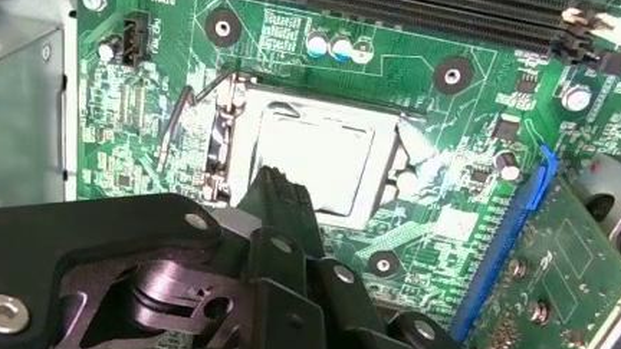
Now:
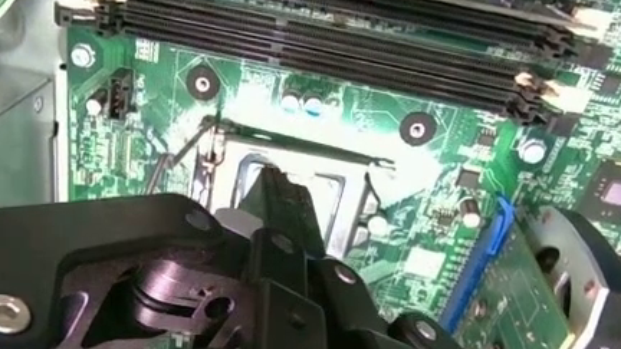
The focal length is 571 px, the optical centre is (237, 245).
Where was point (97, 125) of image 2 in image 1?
[108, 76]
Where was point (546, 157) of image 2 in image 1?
[591, 104]
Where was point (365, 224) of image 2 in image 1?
[394, 182]
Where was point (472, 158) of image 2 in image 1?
[510, 107]
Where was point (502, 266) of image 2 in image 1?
[544, 221]
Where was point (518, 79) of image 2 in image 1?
[565, 16]
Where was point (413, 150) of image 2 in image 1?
[447, 99]
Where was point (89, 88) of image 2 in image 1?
[101, 34]
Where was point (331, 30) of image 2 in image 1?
out of view
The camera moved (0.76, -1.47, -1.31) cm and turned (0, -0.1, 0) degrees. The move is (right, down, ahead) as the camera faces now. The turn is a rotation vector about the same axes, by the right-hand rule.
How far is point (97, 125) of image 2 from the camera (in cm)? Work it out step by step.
In image 1: (108, 76)
Lens distortion: small
Corrected for the turn = (108, 76) rotated by (0, 0.1, 0) degrees = (109, 76)
Parallax in y = 76 − 125 = -49 px
Pixels from centre = 76 − 245 = -169 px
Depth = (focal length × move down − pixels from centre × move ahead) / parallax = (571 × (-1.47) − (-169) × (-1.31)) / (-49) = (-839.37 − 221.39) / (-49) = -1060.76 / (-49) = 21.6 cm
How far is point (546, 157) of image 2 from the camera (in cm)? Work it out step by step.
In image 1: (591, 104)
Lens distortion: small
Corrected for the turn = (591, 104) rotated by (0, 0.1, 0) degrees = (592, 104)
Parallax in y = 104 − 157 = -53 px
Pixels from centre = 104 − 245 = -141 px
Depth = (focal length × move down − pixels from centre × move ahead) / parallax = (571 × (-1.47) − (-141) × (-1.31)) / (-53) = (-839.37 − 184.71) / (-53) = -1024.08 / (-53) = 19.3 cm
